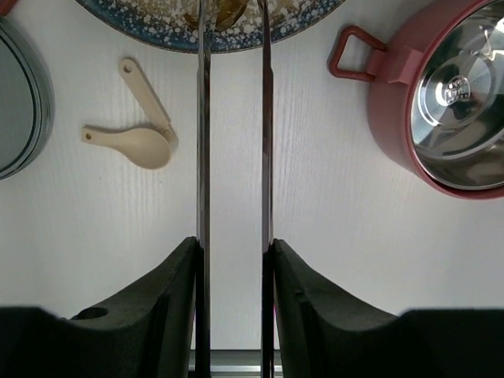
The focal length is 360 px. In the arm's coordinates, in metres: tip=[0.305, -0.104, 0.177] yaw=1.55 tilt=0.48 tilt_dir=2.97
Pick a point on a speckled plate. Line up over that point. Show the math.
Speckled plate: at (146, 8)
Where the gripper would land: (223, 146)
Error right in the picture: about -0.055 m
Error up in the picture: about 0.103 m
Picture right, in the arm's axes = (cos(yaw), sin(yaw)) = (cos(1.55), sin(1.55)) = (0.021, 1.000)
Picture up, in the arm's axes = (-sin(yaw), cos(yaw)) = (-1.000, 0.021)
Move = error right * picture right + error up * picture up = -0.055 * (0.021, 1.000) + 0.103 * (-1.000, 0.021) = (-0.104, -0.053) m
Goal = tip + move = (0.305, -0.104) + (-0.104, -0.053) = (0.201, -0.157) m
Distance to move = sqrt((-0.104)^2 + (-0.053)^2) = 0.117 m
Already lined up (within 0.02 m)? 0.117 >= 0.02, so no
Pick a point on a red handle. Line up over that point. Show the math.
Red handle: at (353, 31)
Where the gripper would land: (223, 146)
Error right in the picture: about 0.098 m
Error up in the picture: about 0.092 m
Picture right, in the arm's axes = (cos(yaw), sin(yaw)) = (cos(1.55), sin(1.55)) = (0.021, 1.000)
Picture up, in the arm's axes = (-sin(yaw), cos(yaw)) = (-1.000, 0.021)
Move = error right * picture right + error up * picture up = 0.098 * (0.021, 1.000) + 0.092 * (-1.000, 0.021) = (-0.090, 0.100) m
Goal = tip + move = (0.305, -0.104) + (-0.090, 0.100) = (0.215, -0.004) m
Distance to move = sqrt((-0.090)^2 + 0.100^2) = 0.135 m
Already lined up (within 0.02 m)? 0.135 >= 0.02, so no
